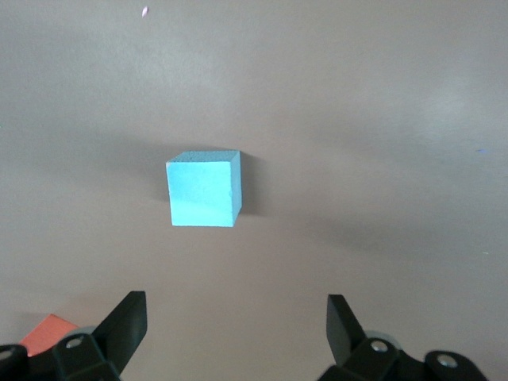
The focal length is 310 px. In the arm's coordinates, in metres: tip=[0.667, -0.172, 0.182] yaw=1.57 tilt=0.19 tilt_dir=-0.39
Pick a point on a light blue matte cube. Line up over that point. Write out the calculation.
Light blue matte cube: at (203, 178)
Going straight down, the gripper lands at: (258, 207)
Error right in the image ~ -0.045 m
Error up in the image ~ 0.046 m
Image right, in the arm's axes = (cos(yaw), sin(yaw)) = (cos(1.57), sin(1.57)) = (0.001, 1.000)
Image up, in the arm's axes = (-sin(yaw), cos(yaw)) = (-1.000, 0.001)
Move = error right * image right + error up * image up = -0.045 * (0.001, 1.000) + 0.046 * (-1.000, 0.001) = (-0.046, -0.045) m
Goal = tip + move = (0.667, -0.172) + (-0.046, -0.045) = (0.621, -0.217) m
Length of the move = sqrt((-0.046)**2 + (-0.045)**2) = 0.064 m
Already lined up (within 0.02 m)? 0.064 >= 0.02, so no
